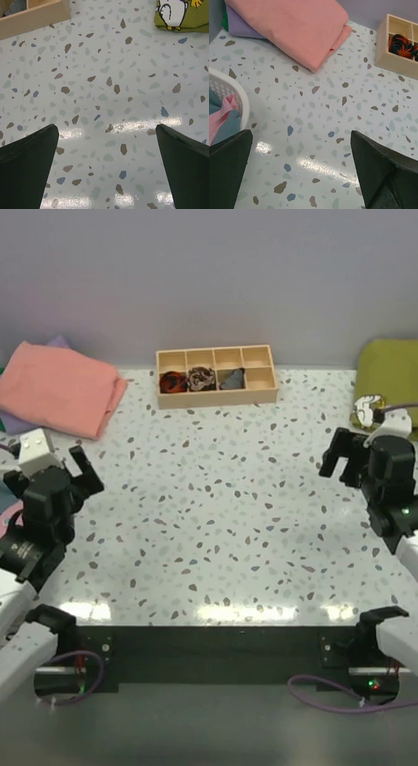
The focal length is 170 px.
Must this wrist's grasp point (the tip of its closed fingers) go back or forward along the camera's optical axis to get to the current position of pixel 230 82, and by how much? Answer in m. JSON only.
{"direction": "forward", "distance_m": 0.127}

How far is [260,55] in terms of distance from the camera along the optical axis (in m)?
0.413

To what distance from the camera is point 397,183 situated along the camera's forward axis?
7.2cm

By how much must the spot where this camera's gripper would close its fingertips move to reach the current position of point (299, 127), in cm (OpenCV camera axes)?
(-1.8, 2.3, 21.0)

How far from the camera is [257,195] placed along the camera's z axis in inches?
11.45

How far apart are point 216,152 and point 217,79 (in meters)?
0.230

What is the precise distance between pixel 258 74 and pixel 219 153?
32.3cm

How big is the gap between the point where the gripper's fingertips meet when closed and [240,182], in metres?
0.059

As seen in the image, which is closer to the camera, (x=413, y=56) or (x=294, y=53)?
(x=294, y=53)

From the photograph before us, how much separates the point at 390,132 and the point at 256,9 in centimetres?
41.6

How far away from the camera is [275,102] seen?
1.216 ft

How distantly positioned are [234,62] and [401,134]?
1.400 feet

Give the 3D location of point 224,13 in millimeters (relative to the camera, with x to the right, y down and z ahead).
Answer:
(-229, -233, 428)

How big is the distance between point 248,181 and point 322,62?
30.6 cm

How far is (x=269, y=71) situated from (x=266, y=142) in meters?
0.169

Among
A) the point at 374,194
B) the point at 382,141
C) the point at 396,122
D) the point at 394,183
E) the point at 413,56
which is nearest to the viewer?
the point at 394,183

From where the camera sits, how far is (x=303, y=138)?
0.350 metres

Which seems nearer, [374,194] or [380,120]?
[374,194]

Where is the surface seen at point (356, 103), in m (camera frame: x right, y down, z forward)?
(0.104, -0.004, 0.412)

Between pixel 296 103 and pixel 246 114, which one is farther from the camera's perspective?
pixel 296 103

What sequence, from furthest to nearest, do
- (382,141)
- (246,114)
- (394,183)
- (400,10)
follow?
1. (400,10)
2. (382,141)
3. (246,114)
4. (394,183)

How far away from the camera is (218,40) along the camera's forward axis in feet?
1.339

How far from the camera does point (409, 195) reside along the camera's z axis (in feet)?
0.207

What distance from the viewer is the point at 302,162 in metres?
0.330

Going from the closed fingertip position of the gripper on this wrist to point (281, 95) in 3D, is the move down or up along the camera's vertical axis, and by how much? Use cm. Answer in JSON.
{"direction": "up", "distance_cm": 4.6}

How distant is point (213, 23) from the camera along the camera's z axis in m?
0.413

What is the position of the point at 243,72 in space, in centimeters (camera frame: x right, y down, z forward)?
(-16.0, -7.3, 38.5)
